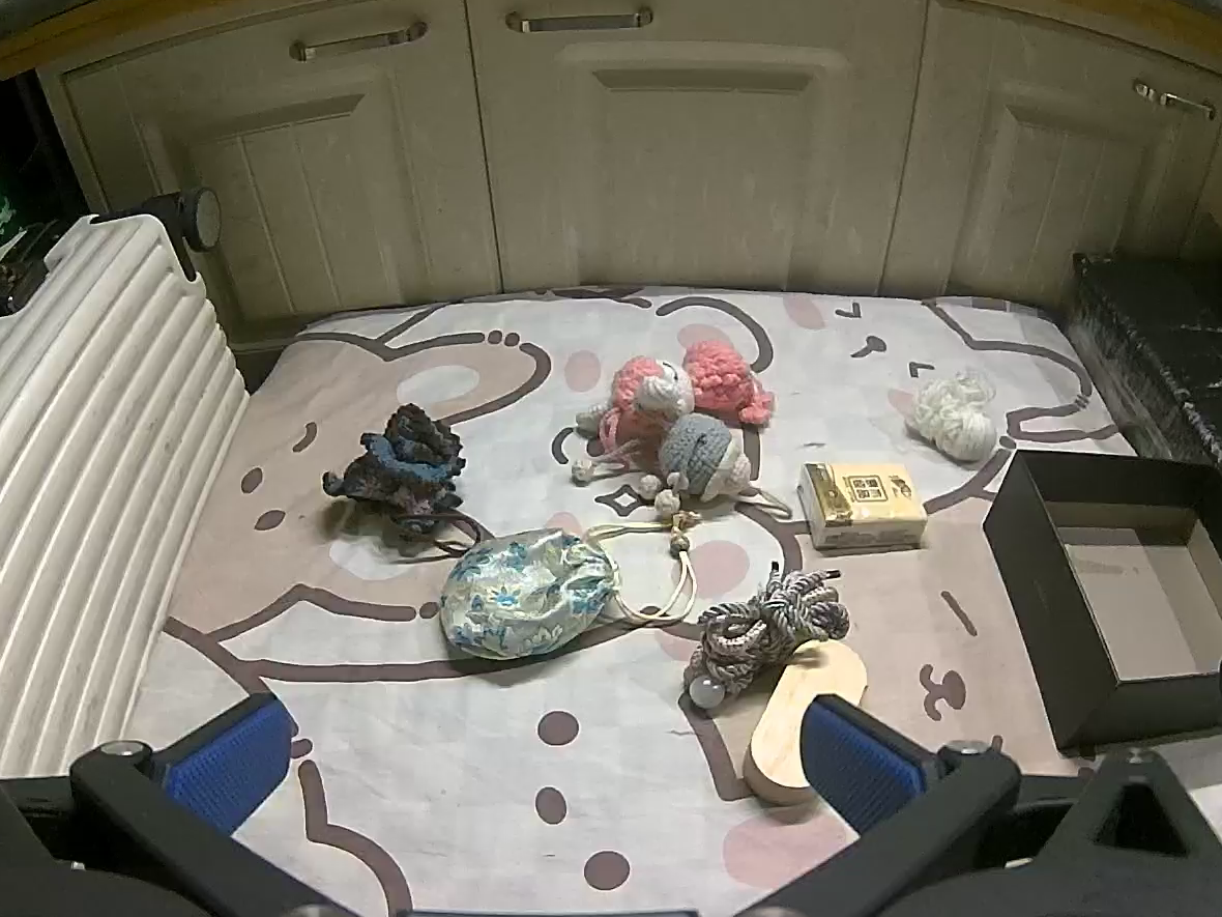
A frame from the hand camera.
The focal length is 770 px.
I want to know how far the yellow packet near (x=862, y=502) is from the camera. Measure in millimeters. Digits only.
456

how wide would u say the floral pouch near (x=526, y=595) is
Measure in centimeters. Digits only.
10.2

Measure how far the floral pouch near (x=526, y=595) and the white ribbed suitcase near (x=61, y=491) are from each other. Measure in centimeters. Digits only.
28.1

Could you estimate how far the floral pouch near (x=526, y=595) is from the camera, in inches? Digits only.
16.7

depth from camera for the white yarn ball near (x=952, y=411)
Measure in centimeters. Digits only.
49.7

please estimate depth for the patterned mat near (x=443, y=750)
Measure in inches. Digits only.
15.6

